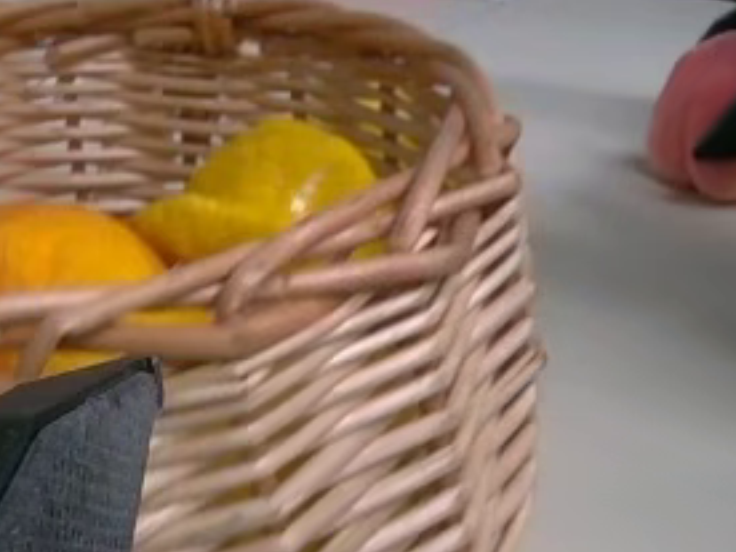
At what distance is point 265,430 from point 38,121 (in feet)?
0.598

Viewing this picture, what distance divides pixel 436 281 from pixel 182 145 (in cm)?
15.9

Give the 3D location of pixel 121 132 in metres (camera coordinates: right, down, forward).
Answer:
(-0.070, -0.041, 0.309)

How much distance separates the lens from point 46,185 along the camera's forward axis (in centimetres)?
30.9

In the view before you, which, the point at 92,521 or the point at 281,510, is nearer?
the point at 92,521

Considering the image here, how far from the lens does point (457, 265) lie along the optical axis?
164 millimetres

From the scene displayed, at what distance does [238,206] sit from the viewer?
257 mm

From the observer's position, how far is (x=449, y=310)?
174mm

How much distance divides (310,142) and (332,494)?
0.113 m

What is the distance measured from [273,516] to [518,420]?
67 mm

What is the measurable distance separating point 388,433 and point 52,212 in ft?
0.436

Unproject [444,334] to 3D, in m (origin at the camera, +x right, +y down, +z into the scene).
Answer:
(0.013, 0.010, 0.172)

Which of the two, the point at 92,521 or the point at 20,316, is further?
the point at 20,316

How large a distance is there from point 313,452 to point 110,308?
4.1 centimetres

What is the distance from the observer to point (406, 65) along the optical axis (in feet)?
0.852

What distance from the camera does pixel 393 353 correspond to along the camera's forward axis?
0.168 metres

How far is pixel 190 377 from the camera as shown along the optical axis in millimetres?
146

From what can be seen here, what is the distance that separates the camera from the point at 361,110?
0.914ft

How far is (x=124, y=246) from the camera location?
0.834 feet

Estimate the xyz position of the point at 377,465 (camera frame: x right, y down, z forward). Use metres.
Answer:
(0.002, 0.031, 0.172)
